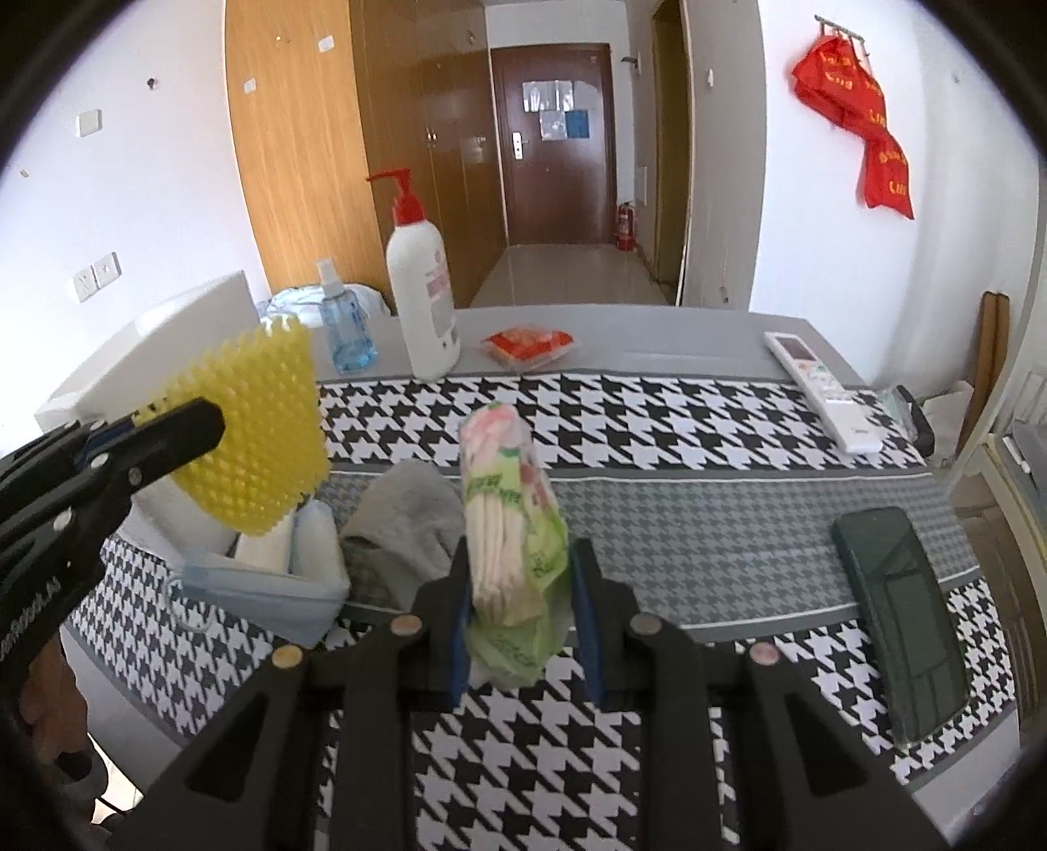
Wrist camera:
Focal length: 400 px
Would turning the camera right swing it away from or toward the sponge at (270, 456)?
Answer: away from
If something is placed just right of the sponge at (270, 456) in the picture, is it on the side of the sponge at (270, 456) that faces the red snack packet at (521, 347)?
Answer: yes
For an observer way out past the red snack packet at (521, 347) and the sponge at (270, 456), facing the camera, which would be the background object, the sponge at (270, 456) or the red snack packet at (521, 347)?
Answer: the sponge
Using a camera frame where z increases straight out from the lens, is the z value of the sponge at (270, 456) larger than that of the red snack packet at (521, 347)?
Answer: no
